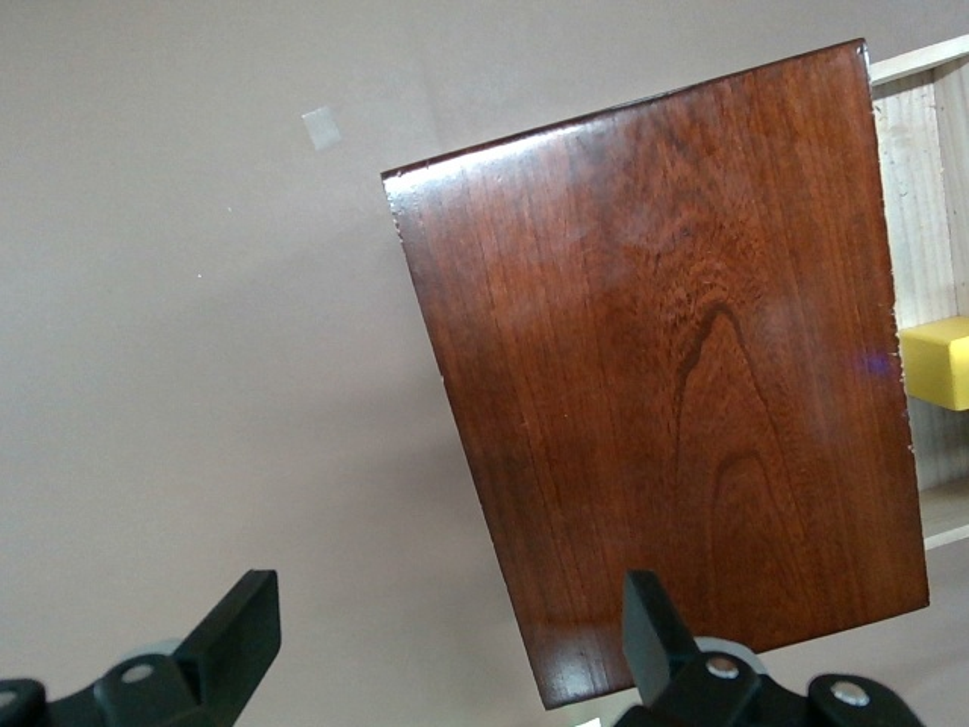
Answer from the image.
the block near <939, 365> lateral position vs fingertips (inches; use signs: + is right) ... +12.4
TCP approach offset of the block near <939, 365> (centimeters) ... 23.4
